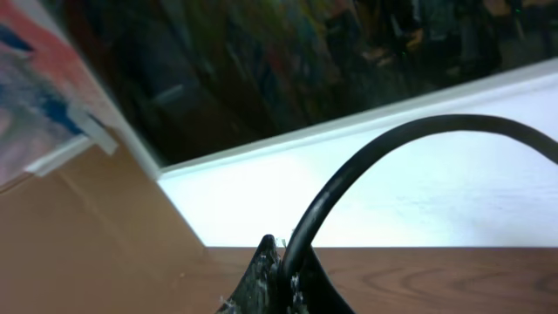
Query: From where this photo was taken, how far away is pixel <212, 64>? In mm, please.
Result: 1022 mm
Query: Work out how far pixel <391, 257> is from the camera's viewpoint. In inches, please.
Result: 28.8 in
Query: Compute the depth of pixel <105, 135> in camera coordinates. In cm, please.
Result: 97.8 cm
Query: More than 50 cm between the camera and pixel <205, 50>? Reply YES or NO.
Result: YES
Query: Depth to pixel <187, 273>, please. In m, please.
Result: 1.085 m
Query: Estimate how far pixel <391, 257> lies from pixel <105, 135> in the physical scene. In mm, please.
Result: 985 mm
